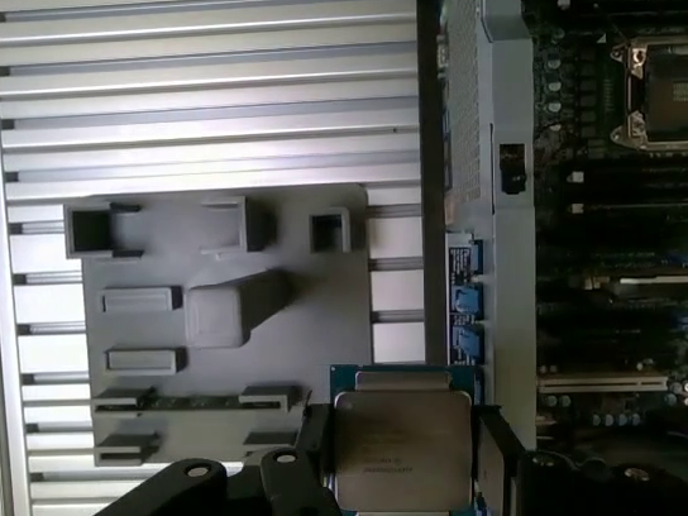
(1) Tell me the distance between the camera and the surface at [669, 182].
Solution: It's 13.1 inches away.
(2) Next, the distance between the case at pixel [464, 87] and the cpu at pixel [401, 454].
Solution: It's about 7.4 inches.
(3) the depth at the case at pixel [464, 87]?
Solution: Somewhere near 10.2 inches.
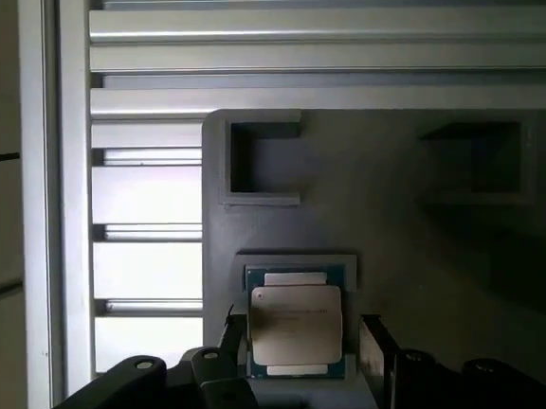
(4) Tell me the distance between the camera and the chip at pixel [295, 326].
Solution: It's 6.8 inches away.
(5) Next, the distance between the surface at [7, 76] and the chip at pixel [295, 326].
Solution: It's about 46.7 inches.
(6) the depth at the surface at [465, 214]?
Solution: Somewhere near 7.3 inches.
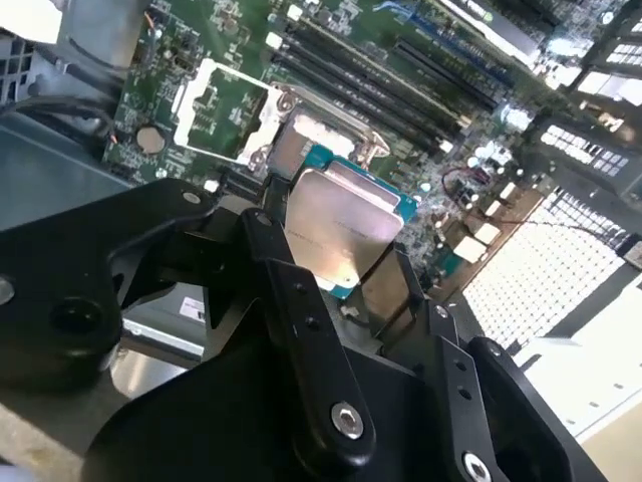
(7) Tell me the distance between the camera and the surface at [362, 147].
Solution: It's 12.1 inches away.
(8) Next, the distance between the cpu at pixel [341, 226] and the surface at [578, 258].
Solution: It's about 7.5 inches.
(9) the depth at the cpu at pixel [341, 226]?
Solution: Somewhere near 5.5 inches.
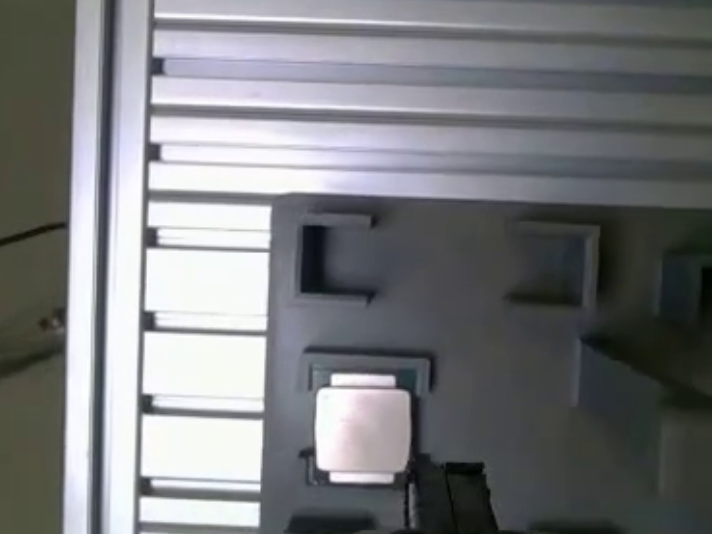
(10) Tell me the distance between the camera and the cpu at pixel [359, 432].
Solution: It's 13.3 inches away.
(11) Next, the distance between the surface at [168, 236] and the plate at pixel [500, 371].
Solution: It's about 6.6 inches.
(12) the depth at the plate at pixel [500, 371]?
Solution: Somewhere near 13.7 inches.
